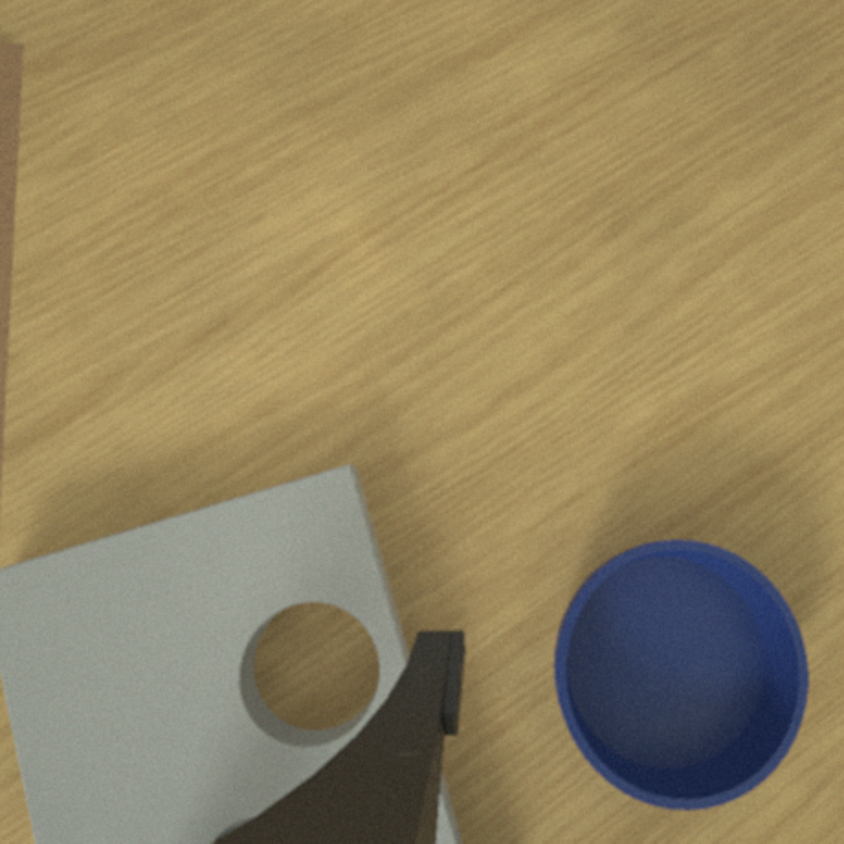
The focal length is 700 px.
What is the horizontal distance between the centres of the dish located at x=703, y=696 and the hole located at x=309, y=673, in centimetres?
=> 9.4 cm
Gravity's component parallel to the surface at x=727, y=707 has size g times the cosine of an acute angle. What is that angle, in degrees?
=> 90°
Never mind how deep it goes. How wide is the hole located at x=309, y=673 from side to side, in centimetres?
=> 3.5 cm
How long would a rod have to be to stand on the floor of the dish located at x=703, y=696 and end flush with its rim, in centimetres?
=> 1.4 cm
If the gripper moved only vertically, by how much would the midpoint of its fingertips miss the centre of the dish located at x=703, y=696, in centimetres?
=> 3.4 cm
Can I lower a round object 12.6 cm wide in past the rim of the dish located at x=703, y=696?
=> no
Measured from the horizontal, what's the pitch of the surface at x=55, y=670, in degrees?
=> 0°
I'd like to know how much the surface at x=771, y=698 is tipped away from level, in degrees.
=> 75°
